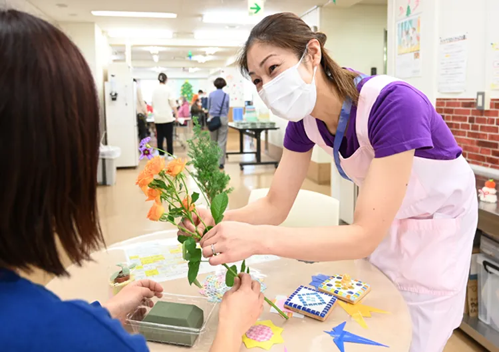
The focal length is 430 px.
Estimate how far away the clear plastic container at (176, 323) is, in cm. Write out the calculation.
Opposite edges: (127, 318), (209, 330)
True size ≈ 20.8 cm
Apparent size = sqrt((209 - 127)^2 + (330 - 318)^2) = 83 px
Distance = focal length * true size / apparent size = 430 * 20.8 / 83 = 107.8 cm
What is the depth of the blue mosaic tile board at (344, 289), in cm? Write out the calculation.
Opposite edges: (325, 279), (364, 296)
True size ≈ 12.8 cm
Apparent size = sqrt((364 - 325)^2 + (296 - 279)^2) = 43 px
Distance = focal length * true size / apparent size = 430 * 12.8 / 43 = 128.0 cm
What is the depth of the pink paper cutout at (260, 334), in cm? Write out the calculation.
Opposite edges: (244, 334), (273, 334)
True size ≈ 7.3 cm
Apparent size = 273 - 244 = 29 px
Distance = focal length * true size / apparent size = 430 * 7.3 / 29 = 108.2 cm
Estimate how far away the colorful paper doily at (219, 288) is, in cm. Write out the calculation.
Opposite edges: (200, 293), (261, 278)
True size ≈ 20.4 cm
Apparent size = sqrt((261 - 200)^2 + (293 - 278)^2) = 63 px
Distance = focal length * true size / apparent size = 430 * 20.4 / 63 = 139.2 cm
